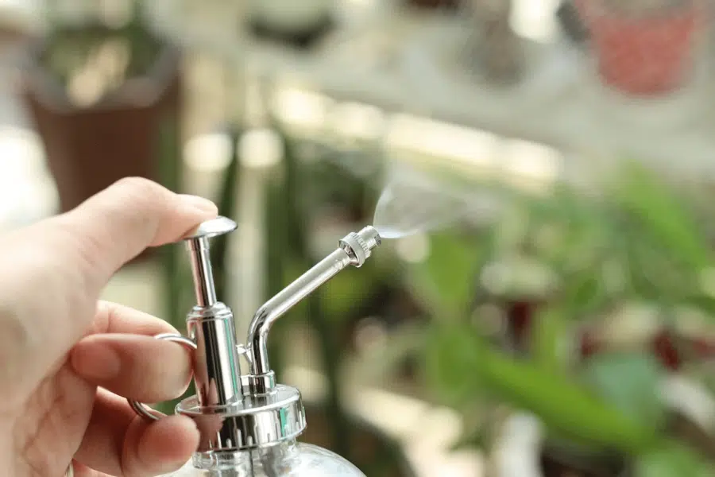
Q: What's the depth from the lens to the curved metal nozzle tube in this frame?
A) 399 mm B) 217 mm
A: A
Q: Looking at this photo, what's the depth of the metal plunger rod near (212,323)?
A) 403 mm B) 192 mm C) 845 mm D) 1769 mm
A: A
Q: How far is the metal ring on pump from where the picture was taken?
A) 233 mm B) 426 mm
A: B
